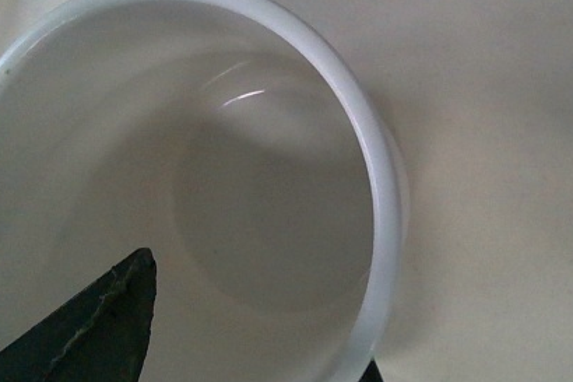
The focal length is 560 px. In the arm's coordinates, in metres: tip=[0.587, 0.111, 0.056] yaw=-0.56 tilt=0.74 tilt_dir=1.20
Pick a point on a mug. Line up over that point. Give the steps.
Mug: at (281, 221)
Going straight down, the gripper lands at: (383, 268)
Offset right in the image ≈ -0.040 m
Offset up in the image ≈ 0.014 m
Image right, in the arm's axes = (cos(yaw), sin(yaw)) = (cos(-0.56), sin(-0.56)) = (0.847, -0.531)
Image up, in the arm's axes = (-sin(yaw), cos(yaw)) = (0.531, 0.847)
Move = offset right × image right + offset up × image up = -0.040 × (0.847, -0.531) + 0.014 × (0.531, 0.847) = (-0.026, 0.033) m
Goal = tip + move = (0.587, 0.111) + (-0.026, 0.033) = (0.561, 0.144) m
Distance to move = √((-0.026)² + 0.033²) = 0.042 m
Lined up before the move (within 0.02 m)? 0.042 ≥ 0.02, so no
